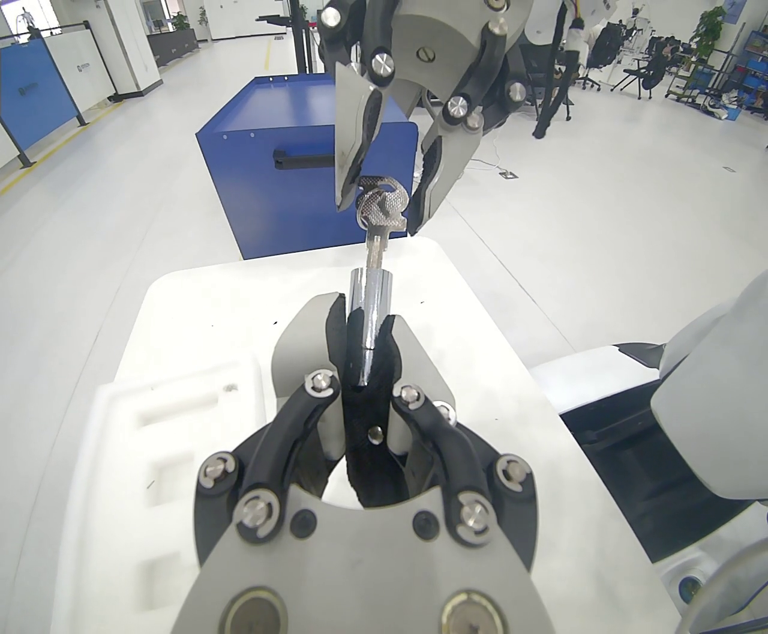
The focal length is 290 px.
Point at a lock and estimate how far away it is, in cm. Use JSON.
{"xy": [370, 300], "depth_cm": 12.0}
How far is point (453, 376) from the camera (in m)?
0.411
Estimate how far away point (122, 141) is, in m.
2.890
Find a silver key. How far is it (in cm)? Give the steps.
Position in the image: (379, 211)
Endpoints: (358, 222), (406, 222)
Span in pixels = 406 - 358 = 48 px
Real span ~ 2.2 cm
Depth = focal length * real span / span in pixels = 290 * 2.2 / 48 = 13.3 cm
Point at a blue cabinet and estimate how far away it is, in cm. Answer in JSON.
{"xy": [300, 156], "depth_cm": 52.8}
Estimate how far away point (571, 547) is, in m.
0.273
